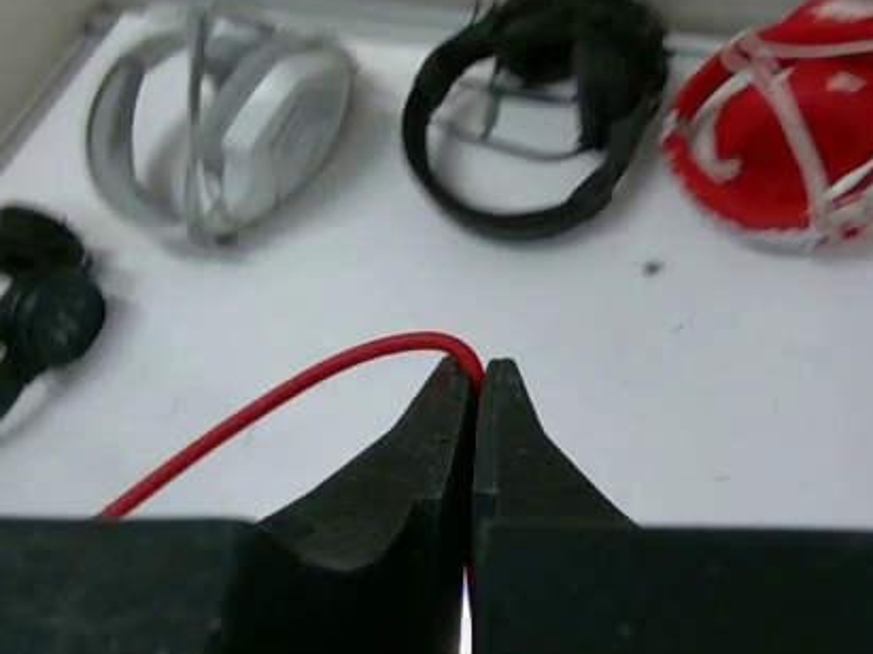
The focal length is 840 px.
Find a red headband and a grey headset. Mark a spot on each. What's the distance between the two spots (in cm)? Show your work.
Red headband: pixel (820, 96), depth ≈ 42.6 cm
Grey headset: pixel (292, 141), depth ≈ 54.1 cm
Difference in the image plane ≈ 30.1 cm
Depth difference = 54.1 − 42.6 = 11.5 cm
Distance = √(difference in the image plane² + depth difference²) = √(30.1² + 11.5²) = 32.2 cm
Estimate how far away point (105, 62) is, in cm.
75.2
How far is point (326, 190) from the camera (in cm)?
59.6
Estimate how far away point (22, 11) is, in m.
0.784
